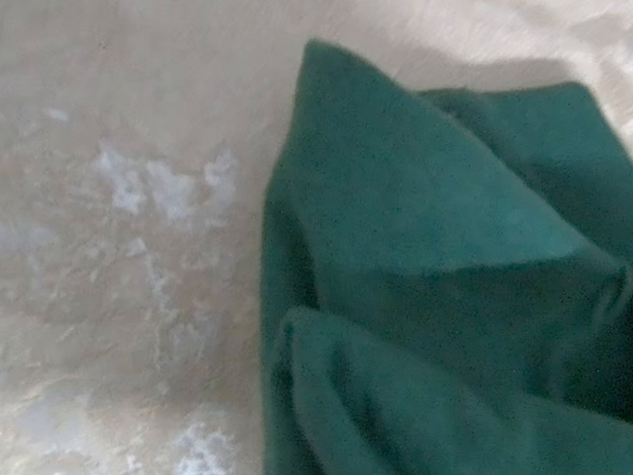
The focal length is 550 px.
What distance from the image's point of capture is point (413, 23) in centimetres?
13.6

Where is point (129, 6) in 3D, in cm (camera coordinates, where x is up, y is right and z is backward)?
(4.5, -3.9, -12.9)

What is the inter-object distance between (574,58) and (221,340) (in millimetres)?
111

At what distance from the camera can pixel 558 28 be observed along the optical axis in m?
0.140

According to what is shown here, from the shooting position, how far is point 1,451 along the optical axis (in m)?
0.127

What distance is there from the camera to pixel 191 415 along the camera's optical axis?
5.15 inches

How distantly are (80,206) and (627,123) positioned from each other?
0.137m

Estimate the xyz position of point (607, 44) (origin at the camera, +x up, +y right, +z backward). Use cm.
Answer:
(4.6, 7.6, -14.1)

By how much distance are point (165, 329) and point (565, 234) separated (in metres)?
0.096

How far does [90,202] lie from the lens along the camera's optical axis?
0.422 ft

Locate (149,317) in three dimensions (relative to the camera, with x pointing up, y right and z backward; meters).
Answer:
(-0.018, -0.038, -0.130)

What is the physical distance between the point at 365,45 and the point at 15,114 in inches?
3.04

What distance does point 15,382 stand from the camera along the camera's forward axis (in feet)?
0.416

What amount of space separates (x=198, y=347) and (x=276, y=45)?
2.66 inches

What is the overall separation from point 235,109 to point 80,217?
0.134 ft

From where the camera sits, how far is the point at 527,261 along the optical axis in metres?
0.124

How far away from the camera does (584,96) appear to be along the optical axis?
139 millimetres

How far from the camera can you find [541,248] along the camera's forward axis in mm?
125
